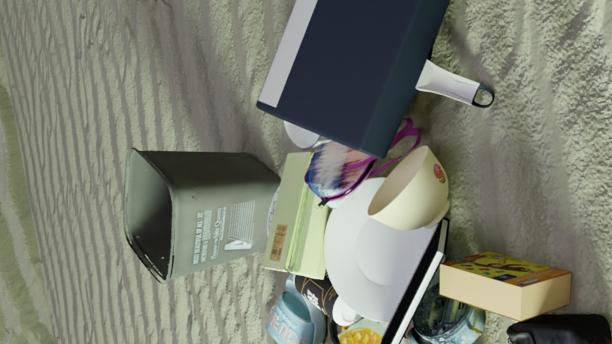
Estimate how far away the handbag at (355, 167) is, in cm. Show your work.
Edge pixels: (309, 188), (411, 119)
True size ≈ 17.3 cm
Size in the image = sqrt((411 - 309)^2 + (188 - 119)^2) = 123 px
Focal length ≈ 730 px
Depth = focal length * true size / size in the image = 730 * 17.3 / 123 = 102.7 cm
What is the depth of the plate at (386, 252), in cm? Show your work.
Edge pixels: (385, 178), (331, 284)
True size ≈ 17.1 cm
Size in the image = sqrt((385 - 331)^2 + (284 - 178)^2) = 119 px
Depth = focal length * true size / size in the image = 730 * 17.1 / 119 = 104.9 cm
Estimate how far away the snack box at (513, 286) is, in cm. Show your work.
Edge pixels: (439, 269), (569, 303)
True size ≈ 15.9 cm
Size in the image = sqrt((569 - 439)^2 + (303 - 269)^2) = 134 px
Depth = focal length * true size / size in the image = 730 * 15.9 / 134 = 86.6 cm
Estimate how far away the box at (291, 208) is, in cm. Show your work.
Edge pixels: (310, 151), (285, 272)
True size ≈ 18.9 cm
Size in the image = sqrt((310 - 285)^2 + (272 - 151)^2) = 124 px
Depth = focal length * true size / size in the image = 730 * 18.9 / 124 = 111.3 cm
